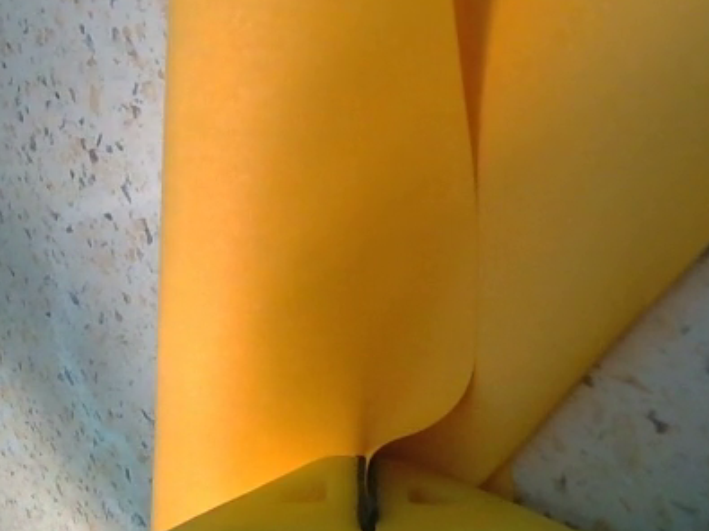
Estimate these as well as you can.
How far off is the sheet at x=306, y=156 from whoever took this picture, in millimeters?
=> 82 mm.
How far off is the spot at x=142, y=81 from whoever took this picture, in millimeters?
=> 112 mm.
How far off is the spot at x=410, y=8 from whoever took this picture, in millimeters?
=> 68 mm.
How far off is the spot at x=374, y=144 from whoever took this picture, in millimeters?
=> 75 mm.
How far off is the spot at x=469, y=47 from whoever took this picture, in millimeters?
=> 65 mm.
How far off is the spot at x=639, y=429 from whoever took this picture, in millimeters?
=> 66 mm.
